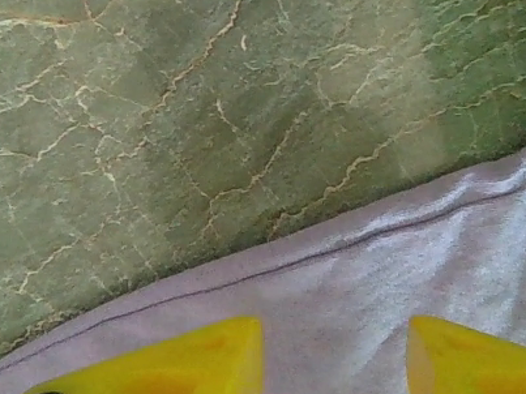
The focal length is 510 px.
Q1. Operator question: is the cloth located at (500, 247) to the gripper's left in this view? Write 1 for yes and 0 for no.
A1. 0

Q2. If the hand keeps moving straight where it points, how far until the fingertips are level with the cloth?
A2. Approximately 0.033 meters.

